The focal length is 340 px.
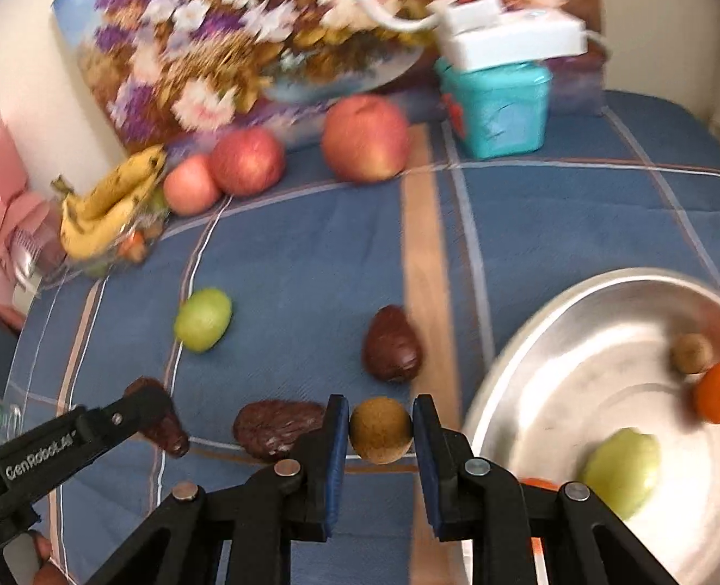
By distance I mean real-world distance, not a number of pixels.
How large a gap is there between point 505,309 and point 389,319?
0.07 metres

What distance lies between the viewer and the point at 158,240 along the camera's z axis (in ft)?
1.15

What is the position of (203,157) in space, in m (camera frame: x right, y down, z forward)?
(-0.175, -0.152, 0.321)

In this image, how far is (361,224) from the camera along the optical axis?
0.25 meters

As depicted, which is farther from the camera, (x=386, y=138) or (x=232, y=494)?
(x=386, y=138)

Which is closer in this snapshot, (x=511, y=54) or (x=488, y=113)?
(x=511, y=54)

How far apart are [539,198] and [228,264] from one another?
0.847ft

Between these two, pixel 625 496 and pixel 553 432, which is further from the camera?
pixel 553 432

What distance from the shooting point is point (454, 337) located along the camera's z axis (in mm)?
185

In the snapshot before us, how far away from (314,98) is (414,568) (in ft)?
1.30

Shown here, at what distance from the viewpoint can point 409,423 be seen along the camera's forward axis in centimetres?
10.9

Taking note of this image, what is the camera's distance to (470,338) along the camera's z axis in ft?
0.60

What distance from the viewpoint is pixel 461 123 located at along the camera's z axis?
0.822ft

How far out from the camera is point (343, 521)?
15.1 cm

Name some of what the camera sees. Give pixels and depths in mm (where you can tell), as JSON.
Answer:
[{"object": "metal bowl", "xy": [531, 348], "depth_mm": 144}, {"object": "green fruit", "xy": [621, 470], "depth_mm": 97}, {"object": "brown ball", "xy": [693, 352]}, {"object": "small round brown fruit", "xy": [381, 430], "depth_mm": 106}, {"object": "flat date", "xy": [275, 427], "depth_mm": 165}]

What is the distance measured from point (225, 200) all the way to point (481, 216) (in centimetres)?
26.6

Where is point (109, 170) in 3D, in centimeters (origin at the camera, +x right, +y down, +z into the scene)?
(-44.0, -22.3, 43.5)

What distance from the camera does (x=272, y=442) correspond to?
0.531 ft
